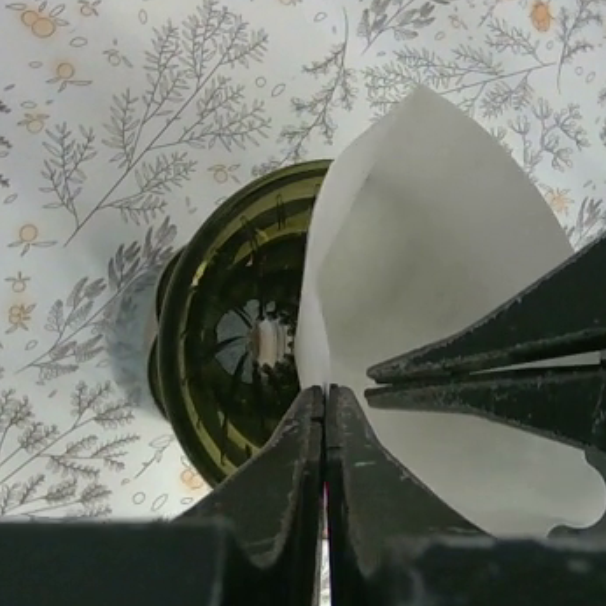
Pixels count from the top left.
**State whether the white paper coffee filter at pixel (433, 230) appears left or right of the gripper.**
My answer: right.

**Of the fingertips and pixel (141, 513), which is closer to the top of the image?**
The fingertips are nearer the top of the image than pixel (141, 513).

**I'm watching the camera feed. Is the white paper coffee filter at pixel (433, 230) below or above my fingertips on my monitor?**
The white paper coffee filter at pixel (433, 230) appears above the fingertips in the photo.

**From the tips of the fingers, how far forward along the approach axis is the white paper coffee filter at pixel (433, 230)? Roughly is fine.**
Close to 6 centimeters.

